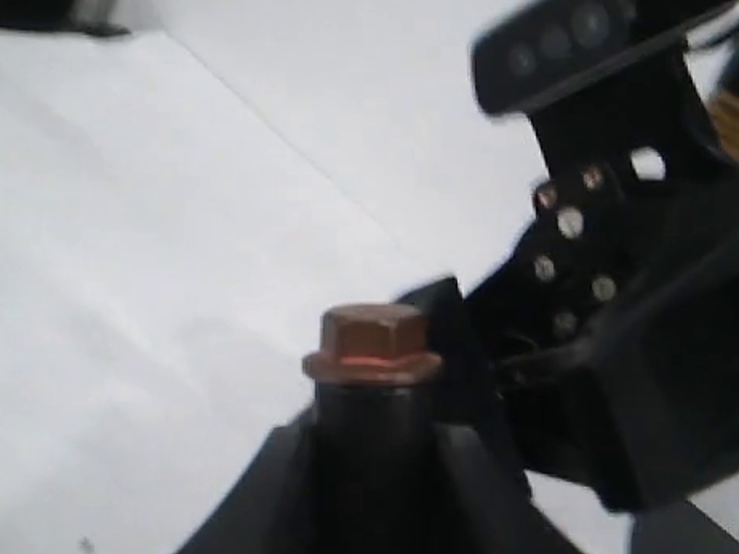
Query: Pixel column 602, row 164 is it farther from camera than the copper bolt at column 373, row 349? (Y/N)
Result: Y
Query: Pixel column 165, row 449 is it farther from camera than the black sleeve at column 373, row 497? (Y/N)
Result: Y
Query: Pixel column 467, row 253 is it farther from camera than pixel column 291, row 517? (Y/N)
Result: Y
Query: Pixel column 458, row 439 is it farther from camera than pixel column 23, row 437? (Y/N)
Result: N
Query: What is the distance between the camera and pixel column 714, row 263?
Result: 0.158 metres
